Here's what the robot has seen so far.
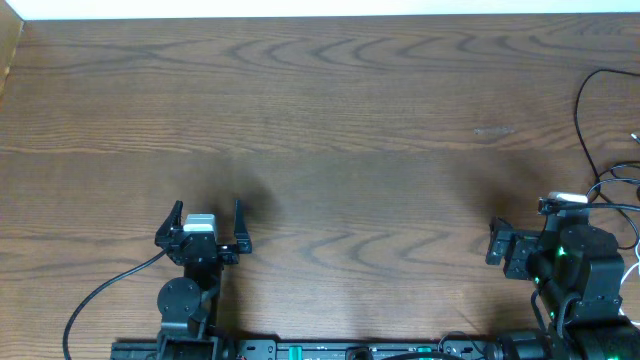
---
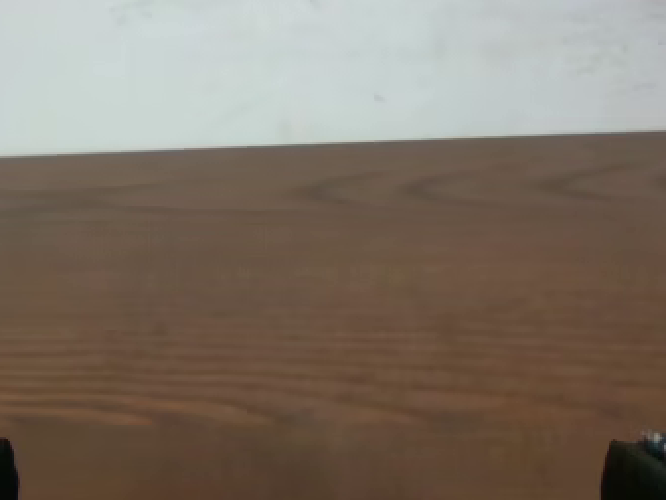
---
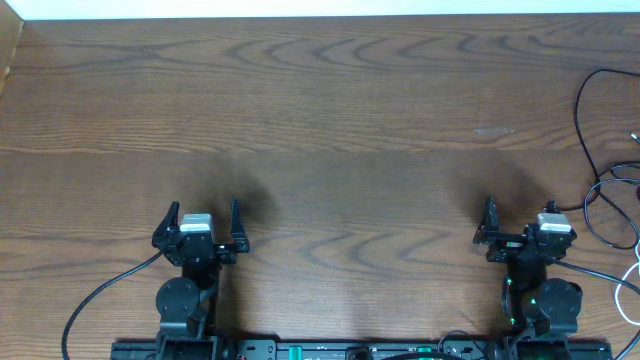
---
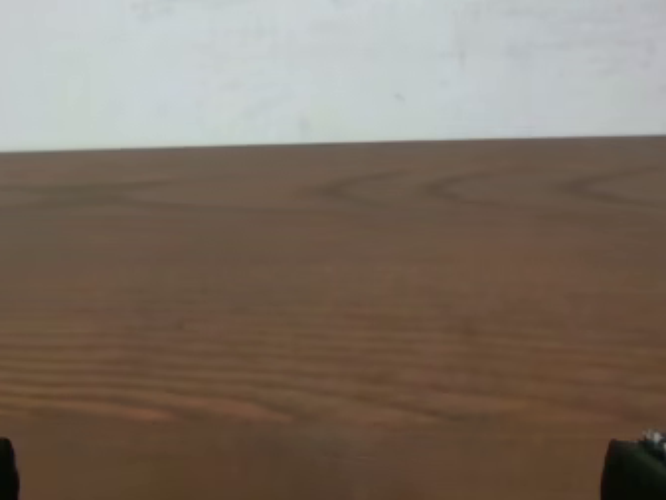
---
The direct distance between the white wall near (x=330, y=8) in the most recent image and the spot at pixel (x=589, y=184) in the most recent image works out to 26.3 centimetres.
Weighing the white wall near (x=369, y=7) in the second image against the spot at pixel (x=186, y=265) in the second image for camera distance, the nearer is the spot at pixel (x=186, y=265) in the second image.
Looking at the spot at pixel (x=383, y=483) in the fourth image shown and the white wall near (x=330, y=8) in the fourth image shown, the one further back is the white wall near (x=330, y=8) in the fourth image shown.
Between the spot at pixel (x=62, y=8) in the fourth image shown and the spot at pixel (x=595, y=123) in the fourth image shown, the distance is 49.6 centimetres.
